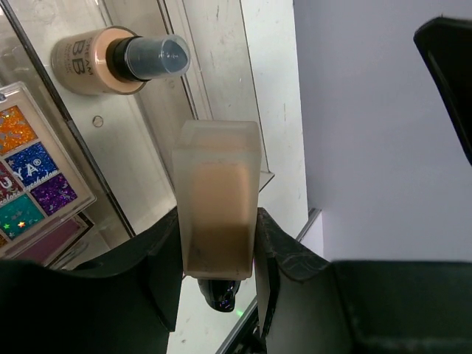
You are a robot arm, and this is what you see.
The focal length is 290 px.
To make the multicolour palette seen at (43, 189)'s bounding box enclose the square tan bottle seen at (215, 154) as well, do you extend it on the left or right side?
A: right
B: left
A
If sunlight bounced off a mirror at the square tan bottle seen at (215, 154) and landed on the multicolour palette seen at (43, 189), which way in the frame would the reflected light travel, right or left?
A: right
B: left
B
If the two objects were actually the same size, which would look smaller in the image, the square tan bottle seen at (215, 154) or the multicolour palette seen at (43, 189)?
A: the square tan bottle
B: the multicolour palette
B
